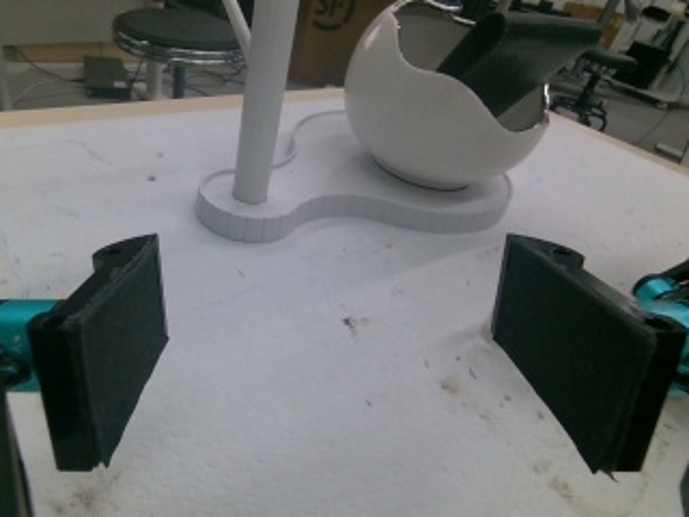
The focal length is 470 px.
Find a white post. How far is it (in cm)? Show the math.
Position in the image: (268, 108)
Edges: (244, 97), (280, 103)
Apparent span = sqrt((280 - 244)^2 + (103 - 97)^2) = 36 px
Physical span ≈ 1.8 cm
Distance = focal length * physical span / apparent span = 470 * 1.8 / 36 = 23.5 cm
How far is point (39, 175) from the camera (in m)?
0.27
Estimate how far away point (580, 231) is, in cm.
33.6
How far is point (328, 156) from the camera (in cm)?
33.1
